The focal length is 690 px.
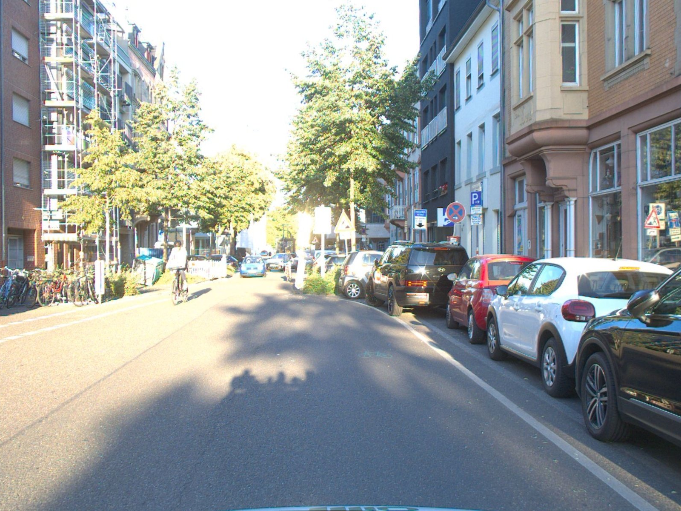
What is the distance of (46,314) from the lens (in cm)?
1851

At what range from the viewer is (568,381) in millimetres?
7441

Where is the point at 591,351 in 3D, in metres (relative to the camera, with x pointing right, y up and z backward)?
(2.24, -0.82, -6.17)

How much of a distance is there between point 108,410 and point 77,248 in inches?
1344

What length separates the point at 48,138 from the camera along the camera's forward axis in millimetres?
32574

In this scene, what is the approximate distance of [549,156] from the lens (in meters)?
17.6

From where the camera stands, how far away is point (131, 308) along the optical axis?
1962cm

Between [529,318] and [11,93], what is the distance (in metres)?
28.3

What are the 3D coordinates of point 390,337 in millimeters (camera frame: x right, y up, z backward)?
(914, -1419, -12593)

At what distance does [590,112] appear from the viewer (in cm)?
1709

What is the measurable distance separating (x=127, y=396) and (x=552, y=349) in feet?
15.4

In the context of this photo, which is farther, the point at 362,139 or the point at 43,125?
the point at 43,125

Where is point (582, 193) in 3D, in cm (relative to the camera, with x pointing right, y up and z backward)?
(619, 152, -1764)

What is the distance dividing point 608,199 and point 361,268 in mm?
8212

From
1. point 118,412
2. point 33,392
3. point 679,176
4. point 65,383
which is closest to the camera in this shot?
point 118,412

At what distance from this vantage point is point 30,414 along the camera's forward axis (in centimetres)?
657

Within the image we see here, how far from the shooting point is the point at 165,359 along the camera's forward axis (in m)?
9.88

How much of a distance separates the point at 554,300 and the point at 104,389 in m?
5.16

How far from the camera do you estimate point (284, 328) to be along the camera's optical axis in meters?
13.8

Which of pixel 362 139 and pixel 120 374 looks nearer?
pixel 120 374

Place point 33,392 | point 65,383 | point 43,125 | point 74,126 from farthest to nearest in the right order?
1. point 74,126
2. point 43,125
3. point 65,383
4. point 33,392

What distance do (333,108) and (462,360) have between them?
690 inches

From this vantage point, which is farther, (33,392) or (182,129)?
(182,129)
